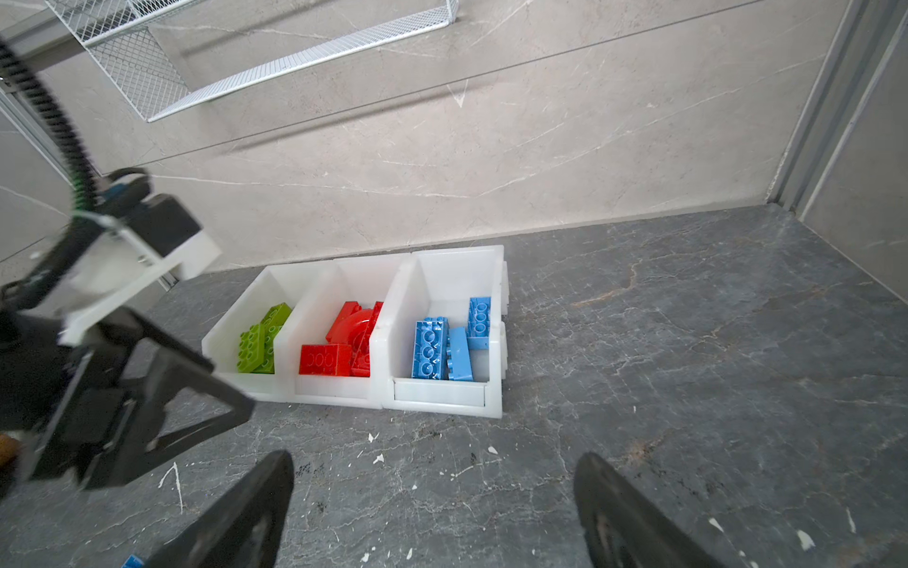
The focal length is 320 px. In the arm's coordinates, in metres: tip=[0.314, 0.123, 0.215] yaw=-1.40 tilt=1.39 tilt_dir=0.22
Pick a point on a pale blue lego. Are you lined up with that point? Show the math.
Pale blue lego: at (430, 365)
Where the gripper would land, going straight down: below the picture
Gap right in the picture ≈ -0.042 m
Gap up in the picture ≈ 0.180 m
Picture right, in the arm's axes = (cos(yaw), sin(yaw)) = (cos(-1.40), sin(-1.40)) = (0.170, -0.985)
Picture up, in the arm's axes = (-sin(yaw), cos(yaw)) = (0.985, 0.170)
Move = gap right × picture right + gap up × picture up = -0.042 × (0.170, -0.985) + 0.180 × (0.985, 0.170) = (0.170, 0.072) m
Goal = tip + move = (0.314, 0.123) + (0.170, 0.072) = (0.484, 0.195) m
Distance to move = √(0.170² + 0.072²) = 0.185 m
Lined up (within 0.02 m)? 0.185 ≥ 0.02, so no
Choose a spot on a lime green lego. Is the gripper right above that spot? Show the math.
Lime green lego: at (250, 359)
Where the gripper would land, going straight down: below the picture
Gap right in the picture ≈ -0.264 m
Gap up in the picture ≈ 0.215 m
Picture right, in the arm's axes = (cos(yaw), sin(yaw)) = (cos(-1.40), sin(-1.40)) = (0.170, -0.985)
Picture up, in the arm's axes = (-sin(yaw), cos(yaw)) = (0.985, 0.170)
Move = gap right × picture right + gap up × picture up = -0.264 × (0.170, -0.985) + 0.215 × (0.985, 0.170) = (0.167, 0.297) m
Goal = tip + move = (0.314, 0.123) + (0.167, 0.297) = (0.481, 0.420) m
Distance to move = √(0.167² + 0.297²) = 0.341 m
Lined up (within 0.02 m)? 0.341 ≥ 0.02, so no
